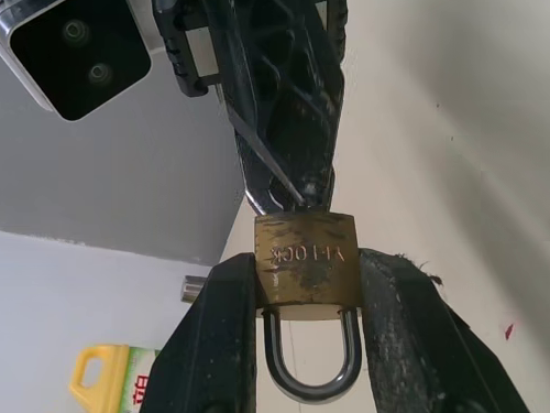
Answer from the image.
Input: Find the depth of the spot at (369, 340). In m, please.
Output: 0.090m
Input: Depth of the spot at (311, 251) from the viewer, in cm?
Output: 9.4cm
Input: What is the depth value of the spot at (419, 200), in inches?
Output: 10.3in
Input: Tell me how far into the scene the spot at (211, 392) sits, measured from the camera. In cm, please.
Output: 5.9cm
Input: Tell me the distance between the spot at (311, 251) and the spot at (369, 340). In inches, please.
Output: 0.9in
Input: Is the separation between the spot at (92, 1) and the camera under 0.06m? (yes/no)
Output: No
